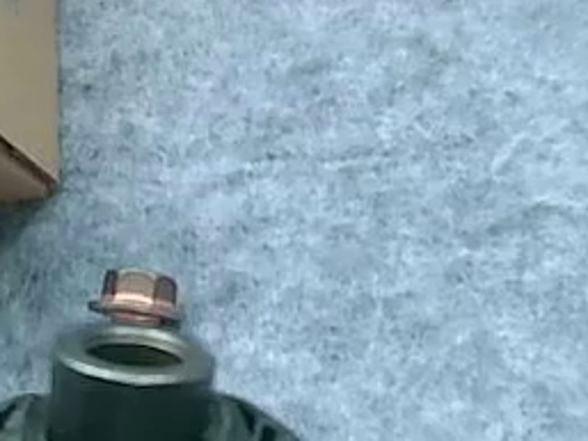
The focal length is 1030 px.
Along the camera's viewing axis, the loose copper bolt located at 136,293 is 209 mm out.
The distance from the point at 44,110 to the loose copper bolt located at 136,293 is 53 mm.
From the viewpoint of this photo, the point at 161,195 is 231 mm away.
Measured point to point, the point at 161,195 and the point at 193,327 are 32 mm apart.
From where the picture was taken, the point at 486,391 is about 203 mm away.
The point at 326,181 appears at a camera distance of 223 mm.
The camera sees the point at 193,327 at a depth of 219 mm.
